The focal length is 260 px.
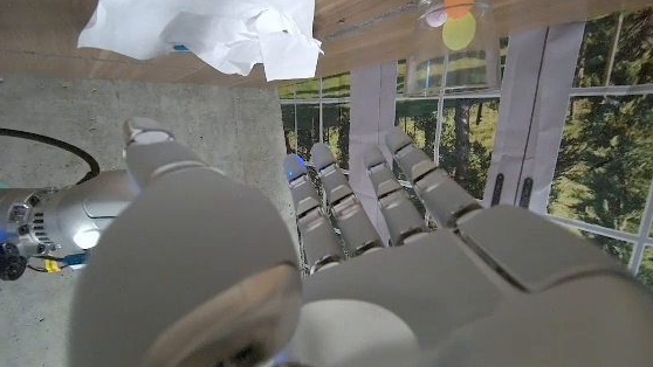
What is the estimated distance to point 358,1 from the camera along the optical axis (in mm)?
308

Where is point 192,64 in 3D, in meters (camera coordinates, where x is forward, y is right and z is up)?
(0.588, -0.293, 0.240)

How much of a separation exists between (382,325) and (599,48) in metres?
0.568

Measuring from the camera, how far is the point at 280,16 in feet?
1.020

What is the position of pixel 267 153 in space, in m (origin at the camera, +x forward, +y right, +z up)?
(1.021, -0.226, 0.106)

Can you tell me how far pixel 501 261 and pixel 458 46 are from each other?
0.756 ft

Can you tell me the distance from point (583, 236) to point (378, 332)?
21.66 inches

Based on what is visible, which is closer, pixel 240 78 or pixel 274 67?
pixel 274 67

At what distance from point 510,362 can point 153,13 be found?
0.337 meters

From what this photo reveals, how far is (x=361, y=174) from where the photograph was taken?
76.8 centimetres

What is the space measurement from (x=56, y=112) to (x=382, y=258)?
928 millimetres

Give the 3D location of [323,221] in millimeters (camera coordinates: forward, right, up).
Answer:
(128, -1, -17)

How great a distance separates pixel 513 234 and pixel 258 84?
2.991 ft

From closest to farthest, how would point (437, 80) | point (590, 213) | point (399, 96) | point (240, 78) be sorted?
point (437, 80)
point (590, 213)
point (399, 96)
point (240, 78)

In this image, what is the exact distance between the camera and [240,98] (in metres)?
0.937

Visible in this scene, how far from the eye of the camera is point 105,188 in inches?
10.19

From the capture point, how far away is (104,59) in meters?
0.508

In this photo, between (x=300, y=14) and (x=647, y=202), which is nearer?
(x=300, y=14)

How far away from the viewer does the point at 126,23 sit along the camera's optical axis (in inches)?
9.77

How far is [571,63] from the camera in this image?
405 mm

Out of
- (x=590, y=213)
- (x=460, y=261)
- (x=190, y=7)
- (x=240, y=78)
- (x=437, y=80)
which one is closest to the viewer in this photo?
(x=460, y=261)

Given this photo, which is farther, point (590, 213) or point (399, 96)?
point (399, 96)

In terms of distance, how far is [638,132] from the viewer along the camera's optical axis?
35.7 cm
